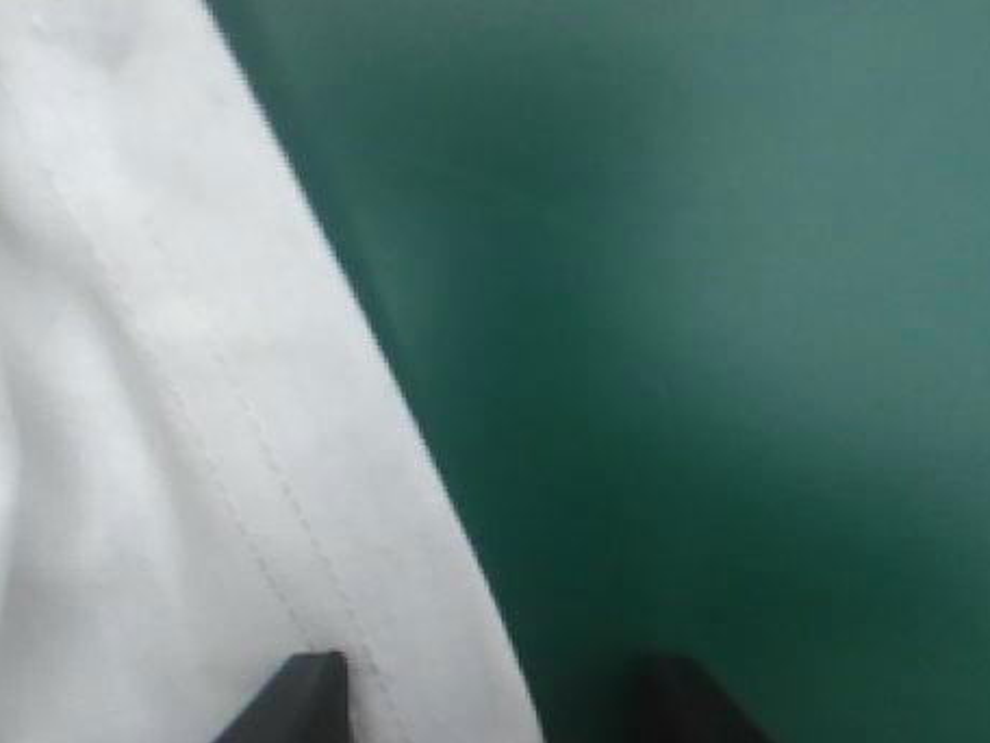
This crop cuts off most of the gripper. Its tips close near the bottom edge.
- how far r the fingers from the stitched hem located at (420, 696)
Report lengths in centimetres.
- 1.1 centimetres
